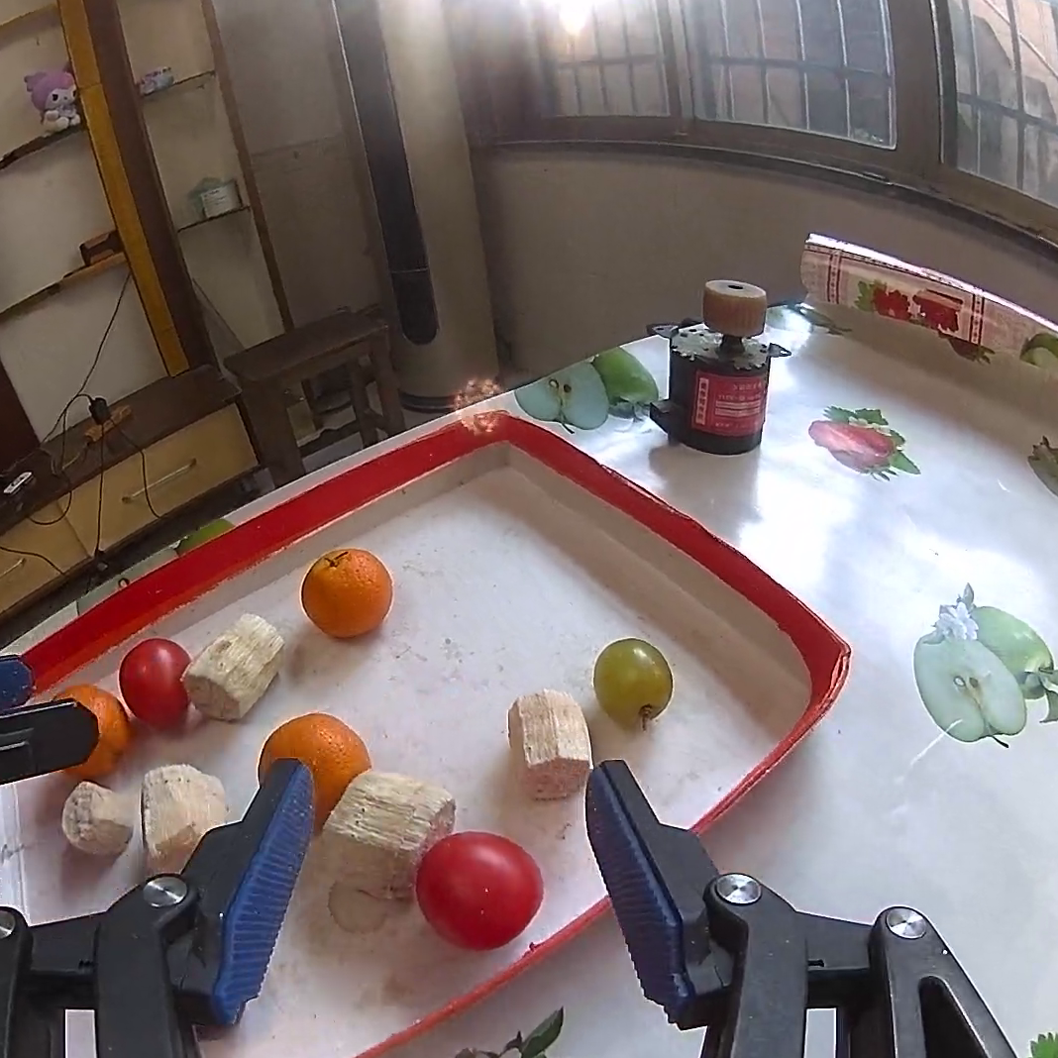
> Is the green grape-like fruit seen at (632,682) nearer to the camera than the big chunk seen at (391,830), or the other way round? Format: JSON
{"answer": "big chunk"}
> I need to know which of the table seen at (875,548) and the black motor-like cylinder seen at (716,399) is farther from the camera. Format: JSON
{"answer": "black motor-like cylinder"}
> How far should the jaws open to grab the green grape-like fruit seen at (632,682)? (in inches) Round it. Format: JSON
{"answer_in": 1}
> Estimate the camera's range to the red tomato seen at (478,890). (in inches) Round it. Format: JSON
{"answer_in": 5}
